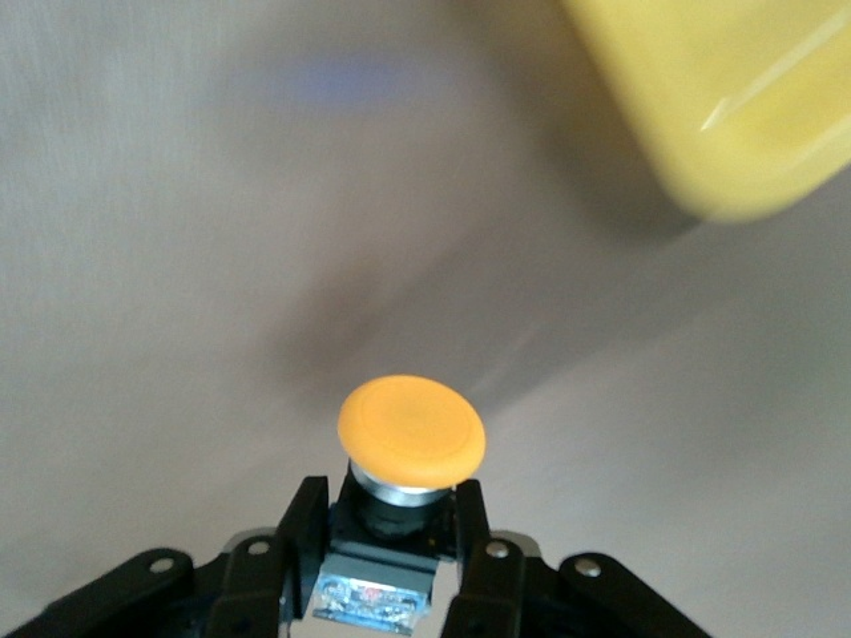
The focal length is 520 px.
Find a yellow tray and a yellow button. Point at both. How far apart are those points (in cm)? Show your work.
Yellow tray: at (731, 89), depth ≈ 16.4 cm
Yellow button: at (408, 428), depth ≈ 13.0 cm
Difference in the image plane ≈ 14.4 cm
Depth difference = 16.4 − 13.0 = 3.4 cm
Total distance = √(difference in the image plane² + depth difference²) = √(14.4² + 3.4²) = 14.8 cm
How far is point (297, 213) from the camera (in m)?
0.161
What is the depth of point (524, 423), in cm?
21.7
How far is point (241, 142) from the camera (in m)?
0.148
